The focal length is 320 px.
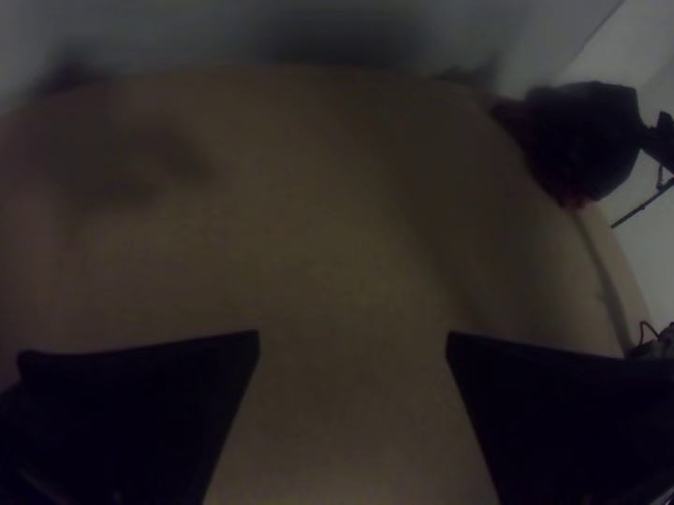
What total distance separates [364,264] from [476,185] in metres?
0.237

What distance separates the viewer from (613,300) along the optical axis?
1.486 ft

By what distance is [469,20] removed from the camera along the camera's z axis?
0.542 meters

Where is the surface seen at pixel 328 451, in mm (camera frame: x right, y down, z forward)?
(-8, 147, 207)

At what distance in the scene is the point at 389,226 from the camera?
1.069 ft

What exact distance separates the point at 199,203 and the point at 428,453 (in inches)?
11.54

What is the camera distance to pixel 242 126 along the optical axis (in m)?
0.325

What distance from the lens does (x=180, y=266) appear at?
0.771ft

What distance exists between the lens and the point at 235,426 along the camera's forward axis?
195 mm

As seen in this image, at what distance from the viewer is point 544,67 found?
2.520ft

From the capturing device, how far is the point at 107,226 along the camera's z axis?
224 mm

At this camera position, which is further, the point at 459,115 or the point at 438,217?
the point at 459,115

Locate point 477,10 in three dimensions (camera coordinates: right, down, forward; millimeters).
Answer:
(305, -544, 519)

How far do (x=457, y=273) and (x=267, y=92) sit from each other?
31.5 centimetres

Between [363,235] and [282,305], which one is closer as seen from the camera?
[282,305]

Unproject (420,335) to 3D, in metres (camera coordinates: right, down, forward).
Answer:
(0.075, 0.075, 0.279)

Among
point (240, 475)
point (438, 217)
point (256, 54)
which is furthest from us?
point (256, 54)

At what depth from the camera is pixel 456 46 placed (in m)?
0.616

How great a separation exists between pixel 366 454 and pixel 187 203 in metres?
0.256

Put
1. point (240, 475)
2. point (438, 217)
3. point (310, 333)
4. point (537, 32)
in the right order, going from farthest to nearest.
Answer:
point (537, 32)
point (438, 217)
point (310, 333)
point (240, 475)

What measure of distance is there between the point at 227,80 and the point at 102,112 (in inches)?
6.41

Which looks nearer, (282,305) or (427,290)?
(282,305)

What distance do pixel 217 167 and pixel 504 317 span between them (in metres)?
0.343
